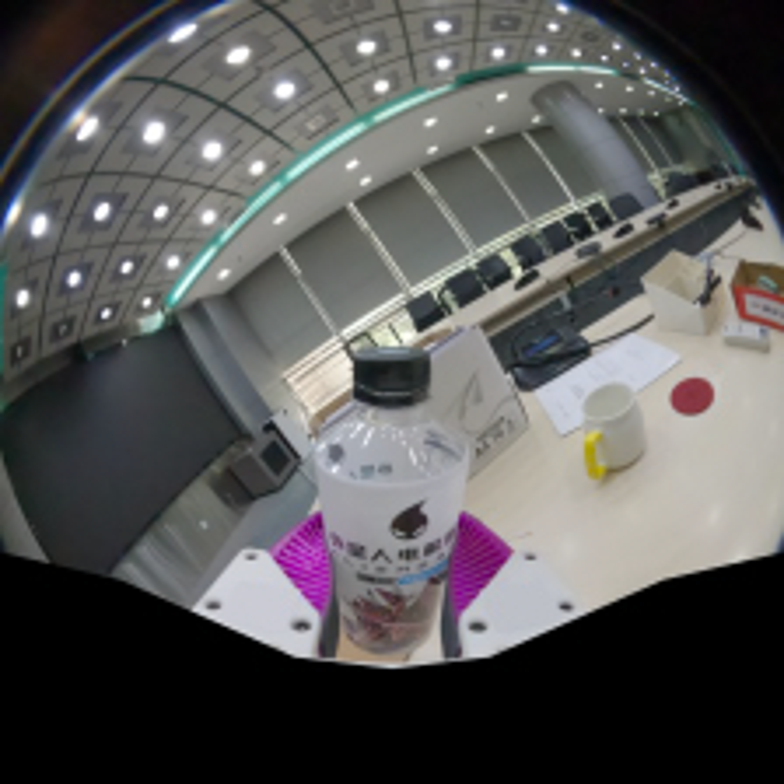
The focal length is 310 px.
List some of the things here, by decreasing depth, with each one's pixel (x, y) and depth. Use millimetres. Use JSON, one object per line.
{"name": "black office chair", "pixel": [495, 271], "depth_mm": 4687}
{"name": "black office chair", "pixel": [425, 313], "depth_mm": 4532}
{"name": "black office chair", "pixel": [463, 288], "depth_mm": 4494}
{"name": "black office chair", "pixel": [530, 253], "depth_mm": 4481}
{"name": "black office chair", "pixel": [579, 225], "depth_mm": 4468}
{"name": "black office chair", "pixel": [558, 236], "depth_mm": 4430}
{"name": "black office chair", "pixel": [600, 215], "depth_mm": 4248}
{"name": "black electronic device", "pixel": [537, 369], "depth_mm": 661}
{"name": "white paper sheet", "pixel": [635, 362], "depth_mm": 453}
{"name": "white mug", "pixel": [614, 428], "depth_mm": 288}

